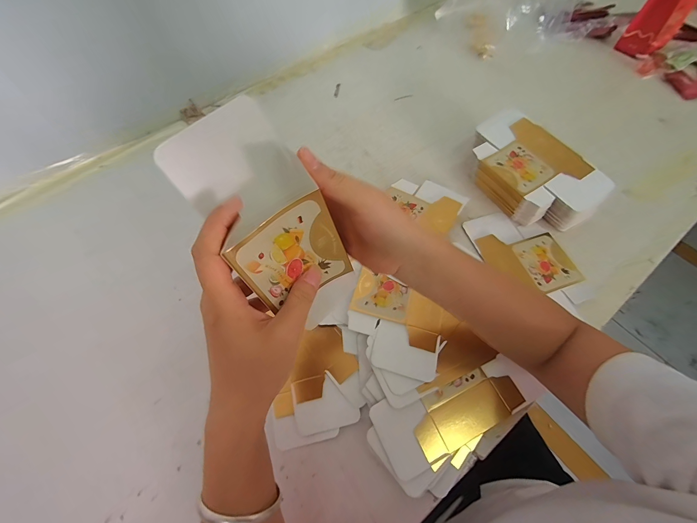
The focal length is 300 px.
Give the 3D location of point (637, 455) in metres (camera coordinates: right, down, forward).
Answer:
(0.205, 0.137, 0.209)

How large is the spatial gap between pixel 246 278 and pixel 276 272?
0.020 meters

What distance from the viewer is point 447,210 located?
42.4 centimetres

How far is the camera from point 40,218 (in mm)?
453

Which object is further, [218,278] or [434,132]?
[434,132]

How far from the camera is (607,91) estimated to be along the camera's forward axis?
56.2cm

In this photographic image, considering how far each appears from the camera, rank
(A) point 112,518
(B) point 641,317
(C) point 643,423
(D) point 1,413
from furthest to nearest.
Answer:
(B) point 641,317 > (D) point 1,413 > (A) point 112,518 > (C) point 643,423

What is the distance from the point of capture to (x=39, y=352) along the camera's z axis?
0.376 m

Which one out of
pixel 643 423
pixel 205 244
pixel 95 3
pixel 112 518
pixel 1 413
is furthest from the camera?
pixel 95 3

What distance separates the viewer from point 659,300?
3.622 ft

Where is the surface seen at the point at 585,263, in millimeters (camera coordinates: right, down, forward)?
(318, 3, 396)

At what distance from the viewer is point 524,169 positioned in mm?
410

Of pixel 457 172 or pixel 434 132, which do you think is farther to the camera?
pixel 434 132

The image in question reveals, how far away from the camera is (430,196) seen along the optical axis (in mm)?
434

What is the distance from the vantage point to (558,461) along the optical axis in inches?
18.33

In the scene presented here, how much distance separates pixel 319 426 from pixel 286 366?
0.173 metres

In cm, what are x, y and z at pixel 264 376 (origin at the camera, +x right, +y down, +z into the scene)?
(-5.2, 7.1, 18.2)

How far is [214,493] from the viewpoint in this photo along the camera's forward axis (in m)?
0.191

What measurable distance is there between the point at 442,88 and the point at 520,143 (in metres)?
0.210

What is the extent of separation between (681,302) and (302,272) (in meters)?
1.564

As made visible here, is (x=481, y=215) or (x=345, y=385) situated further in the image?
(x=481, y=215)

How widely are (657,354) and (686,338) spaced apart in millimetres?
143

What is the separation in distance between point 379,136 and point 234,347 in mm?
455
